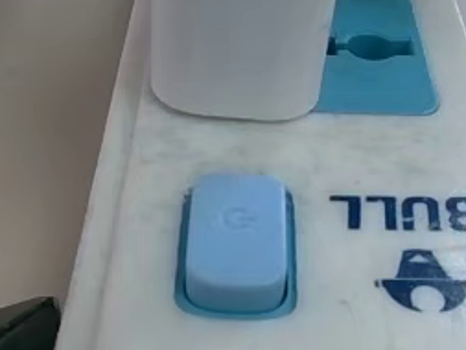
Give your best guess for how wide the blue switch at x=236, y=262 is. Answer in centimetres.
1.2
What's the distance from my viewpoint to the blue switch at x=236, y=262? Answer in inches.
3.0
